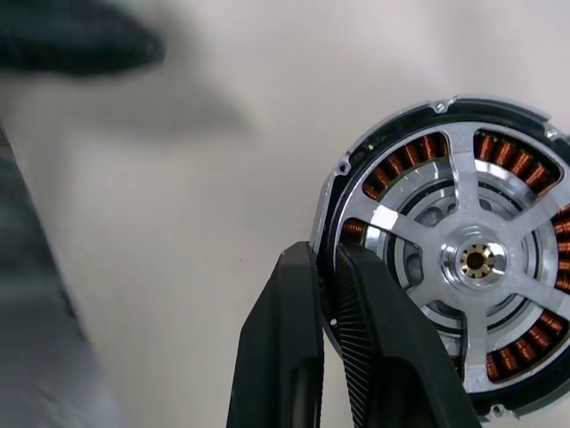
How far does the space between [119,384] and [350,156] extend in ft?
0.39

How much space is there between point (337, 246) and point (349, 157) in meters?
0.02

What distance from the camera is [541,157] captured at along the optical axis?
0.09 m

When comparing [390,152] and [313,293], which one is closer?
[313,293]

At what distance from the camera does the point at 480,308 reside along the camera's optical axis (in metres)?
0.09

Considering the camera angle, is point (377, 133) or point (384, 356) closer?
point (384, 356)

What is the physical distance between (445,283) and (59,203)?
150 millimetres

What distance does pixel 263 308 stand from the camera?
0.230 feet

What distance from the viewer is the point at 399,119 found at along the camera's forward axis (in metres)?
0.09

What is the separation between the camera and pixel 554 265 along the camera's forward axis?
91 millimetres

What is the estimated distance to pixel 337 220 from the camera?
92mm

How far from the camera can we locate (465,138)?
0.298 feet

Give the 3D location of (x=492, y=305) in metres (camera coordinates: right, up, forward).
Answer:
(0.053, -0.023, 0.087)

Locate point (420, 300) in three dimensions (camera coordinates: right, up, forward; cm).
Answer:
(3.6, -2.2, 8.9)

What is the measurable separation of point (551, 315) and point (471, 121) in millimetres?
54

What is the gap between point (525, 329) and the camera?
89mm

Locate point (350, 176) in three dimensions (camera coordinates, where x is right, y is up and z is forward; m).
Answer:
(0.019, 0.010, 0.096)

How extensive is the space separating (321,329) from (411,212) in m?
0.05

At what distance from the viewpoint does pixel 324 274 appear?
0.301ft

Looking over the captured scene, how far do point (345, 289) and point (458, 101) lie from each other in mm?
58

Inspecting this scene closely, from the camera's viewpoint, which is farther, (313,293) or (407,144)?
(407,144)
